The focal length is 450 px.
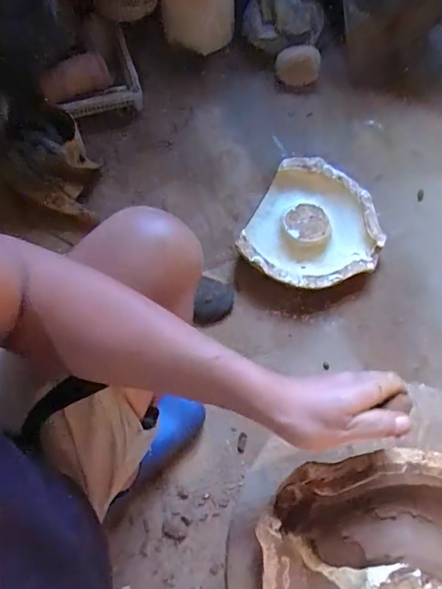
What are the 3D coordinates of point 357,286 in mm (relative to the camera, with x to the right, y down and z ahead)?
(278, -16, 929)

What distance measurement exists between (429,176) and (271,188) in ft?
1.236

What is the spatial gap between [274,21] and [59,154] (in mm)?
657

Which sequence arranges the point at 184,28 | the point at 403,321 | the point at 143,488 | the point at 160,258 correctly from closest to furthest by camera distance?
the point at 160,258 < the point at 143,488 < the point at 403,321 < the point at 184,28

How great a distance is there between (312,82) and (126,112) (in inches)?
18.57

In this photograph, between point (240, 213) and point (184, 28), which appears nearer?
point (240, 213)

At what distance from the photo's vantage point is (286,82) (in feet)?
3.823

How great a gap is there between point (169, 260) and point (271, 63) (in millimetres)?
943

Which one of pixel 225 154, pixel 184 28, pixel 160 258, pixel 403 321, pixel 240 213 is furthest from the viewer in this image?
pixel 184 28

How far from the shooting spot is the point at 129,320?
385 mm

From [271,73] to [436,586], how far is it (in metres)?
1.143

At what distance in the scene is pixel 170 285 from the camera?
45.9 cm

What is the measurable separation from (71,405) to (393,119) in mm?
1046

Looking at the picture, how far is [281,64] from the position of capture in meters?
1.178

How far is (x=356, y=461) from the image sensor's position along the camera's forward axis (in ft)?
1.495

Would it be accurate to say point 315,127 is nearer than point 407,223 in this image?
No

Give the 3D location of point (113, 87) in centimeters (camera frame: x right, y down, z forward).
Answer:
(-25.1, -48.3, 106.7)

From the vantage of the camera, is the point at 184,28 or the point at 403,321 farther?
the point at 184,28

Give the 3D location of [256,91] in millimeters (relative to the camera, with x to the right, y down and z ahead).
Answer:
(91, -519, 1175)

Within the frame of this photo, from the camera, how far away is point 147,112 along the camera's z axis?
114.8 centimetres

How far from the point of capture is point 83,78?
1.032 m

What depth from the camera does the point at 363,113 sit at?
112.9 cm

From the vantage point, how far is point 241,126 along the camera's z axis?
3.751 feet
